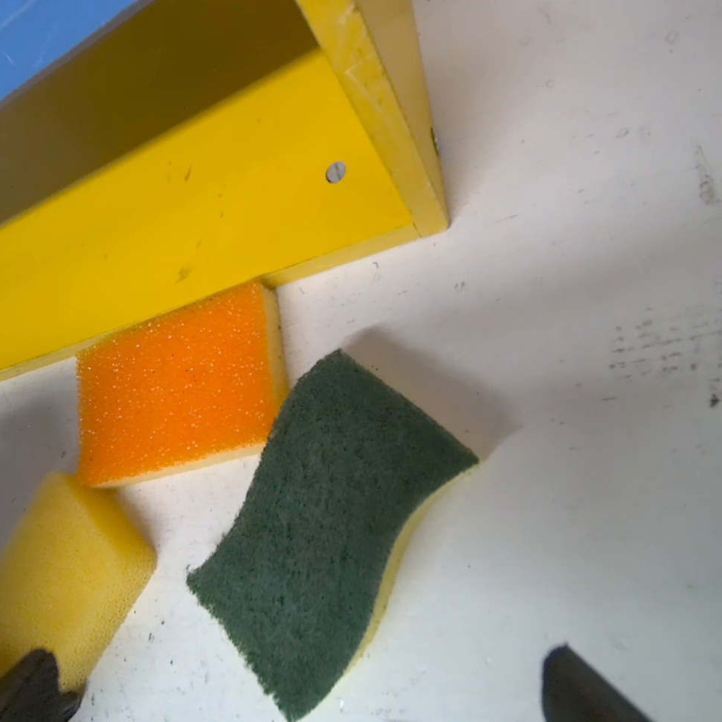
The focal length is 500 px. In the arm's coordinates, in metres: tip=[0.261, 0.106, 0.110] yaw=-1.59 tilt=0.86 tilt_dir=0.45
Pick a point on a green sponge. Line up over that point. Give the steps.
Green sponge: pixel (296, 578)
Going straight down, the gripper lands at: (433, 612)
Offset right in the image: about -0.044 m
Offset up in the image: about 0.011 m
Image right, in the arm's axes = (cos(yaw), sin(yaw)) = (cos(-1.59), sin(-1.59)) = (-0.019, -1.000)
Image up, in the arm's axes = (-sin(yaw), cos(yaw)) = (1.000, -0.019)
Move = offset right * image right + offset up * image up = -0.044 * (-0.019, -1.000) + 0.011 * (1.000, -0.019) = (0.012, 0.044) m
Target = tip + move = (0.261, 0.106) + (0.012, 0.044) = (0.273, 0.150) m
Length of the move = sqrt(0.012^2 + 0.044^2) = 0.046 m
Lined up to begin with (within 0.02 m)? 0.046 >= 0.02, so no
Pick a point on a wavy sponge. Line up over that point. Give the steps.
Wavy sponge: pixel (72, 572)
Going straight down, the gripper lands at: (433, 612)
Offset right in the image: about -0.163 m
Offset up in the image: about 0.010 m
Image right, in the arm's axes = (cos(yaw), sin(yaw)) = (cos(-1.59), sin(-1.59)) = (-0.019, -1.000)
Image up, in the arm's axes = (-sin(yaw), cos(yaw)) = (1.000, -0.019)
Move = offset right * image right + offset up * image up = -0.163 * (-0.019, -1.000) + 0.010 * (1.000, -0.019) = (0.013, 0.163) m
Target = tip + move = (0.261, 0.106) + (0.013, 0.163) = (0.274, 0.269) m
Length of the move = sqrt(0.013^2 + 0.163^2) = 0.164 m
Lined up to begin with (within 0.02 m)? 0.164 >= 0.02, so no
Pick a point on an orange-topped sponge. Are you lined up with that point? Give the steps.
Orange-topped sponge: pixel (181, 382)
Going straight down, the gripper lands at: (433, 612)
Offset right in the image: about -0.106 m
Offset up in the image: about 0.090 m
Image right, in the arm's axes = (cos(yaw), sin(yaw)) = (cos(-1.59), sin(-1.59)) = (-0.019, -1.000)
Image up, in the arm's axes = (-sin(yaw), cos(yaw)) = (1.000, -0.019)
Move = offset right * image right + offset up * image up = -0.106 * (-0.019, -1.000) + 0.090 * (1.000, -0.019) = (0.092, 0.104) m
Target = tip + move = (0.261, 0.106) + (0.092, 0.104) = (0.353, 0.210) m
Length of the move = sqrt(0.092^2 + 0.104^2) = 0.139 m
Lined up (within 0.02 m)? 0.139 >= 0.02, so no
